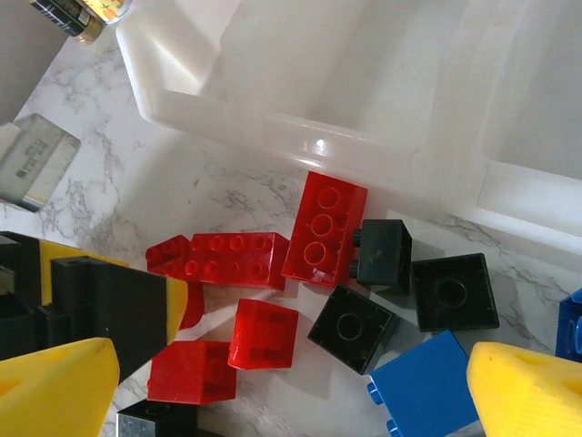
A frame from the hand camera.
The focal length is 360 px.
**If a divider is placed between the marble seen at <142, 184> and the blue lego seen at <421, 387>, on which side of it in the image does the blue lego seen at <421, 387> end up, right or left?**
Right.

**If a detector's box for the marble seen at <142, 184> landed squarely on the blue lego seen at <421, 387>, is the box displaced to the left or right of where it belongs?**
Right.

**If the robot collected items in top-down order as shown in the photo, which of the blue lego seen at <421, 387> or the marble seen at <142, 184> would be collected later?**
The blue lego.

